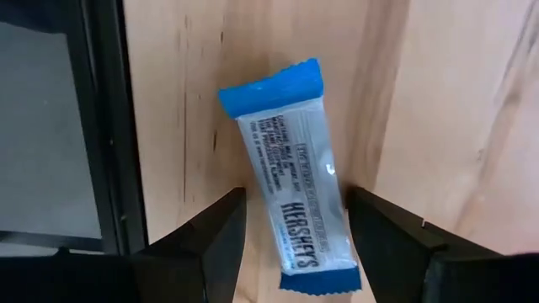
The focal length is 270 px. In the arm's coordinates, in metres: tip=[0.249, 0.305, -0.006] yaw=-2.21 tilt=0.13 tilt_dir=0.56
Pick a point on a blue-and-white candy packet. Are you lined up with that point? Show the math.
Blue-and-white candy packet: at (290, 185)
Going straight down, the gripper lands at: (301, 197)
Error right in the image ≈ -0.004 m
Error up in the image ≈ 0.010 m
Image right, in the arm's axes = (cos(yaw), sin(yaw)) = (cos(-2.21), sin(-2.21)) = (-0.597, -0.803)
Image up, in the arm's axes = (-sin(yaw), cos(yaw)) = (0.803, -0.597)
Move = error right · image right + error up · image up = -0.004 · (-0.597, -0.803) + 0.010 · (0.803, -0.597) = (0.010, -0.003) m
Goal = tip + move = (0.249, 0.305) + (0.010, -0.003) = (0.259, 0.302) m
Length of the move = √(0.010² + (-0.003)²) = 0.010 m
Lined up (within 0.02 m)? 0.010 < 0.02, so yes
